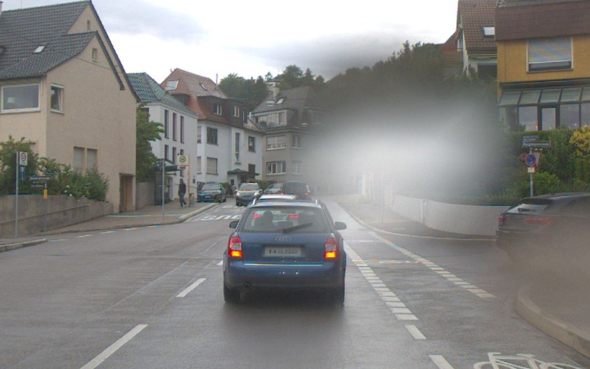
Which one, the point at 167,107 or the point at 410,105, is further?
the point at 167,107

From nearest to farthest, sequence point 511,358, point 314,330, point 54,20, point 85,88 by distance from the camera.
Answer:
point 511,358
point 314,330
point 85,88
point 54,20

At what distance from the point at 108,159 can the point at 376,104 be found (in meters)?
16.5

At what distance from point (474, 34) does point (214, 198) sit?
2443 cm

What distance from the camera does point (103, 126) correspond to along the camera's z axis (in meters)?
51.7

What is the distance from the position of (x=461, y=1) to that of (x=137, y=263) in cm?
4622

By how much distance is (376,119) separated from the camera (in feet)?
183

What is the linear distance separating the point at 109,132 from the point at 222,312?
41.5 meters

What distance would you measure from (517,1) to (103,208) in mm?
23813

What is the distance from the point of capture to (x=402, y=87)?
45.8 m

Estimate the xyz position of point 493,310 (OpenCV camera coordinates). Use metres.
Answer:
(2.74, 1.66, 12.54)

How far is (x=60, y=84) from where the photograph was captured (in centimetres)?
4833

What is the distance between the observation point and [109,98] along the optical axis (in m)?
52.3

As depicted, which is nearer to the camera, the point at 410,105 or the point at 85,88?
the point at 410,105

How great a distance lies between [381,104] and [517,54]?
16.1 metres

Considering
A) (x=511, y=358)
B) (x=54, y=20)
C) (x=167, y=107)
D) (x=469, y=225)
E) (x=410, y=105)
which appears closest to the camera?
(x=511, y=358)

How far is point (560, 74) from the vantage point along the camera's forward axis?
130 feet

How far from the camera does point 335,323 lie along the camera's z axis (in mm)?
11386

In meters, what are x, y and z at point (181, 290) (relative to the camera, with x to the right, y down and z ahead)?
(-1.83, 1.63, 14.69)

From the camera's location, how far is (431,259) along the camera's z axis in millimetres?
21560

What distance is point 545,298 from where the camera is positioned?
12.5 meters

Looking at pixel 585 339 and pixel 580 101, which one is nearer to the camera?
pixel 585 339

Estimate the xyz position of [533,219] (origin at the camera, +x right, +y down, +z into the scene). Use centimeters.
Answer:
(507, 71, 1930)
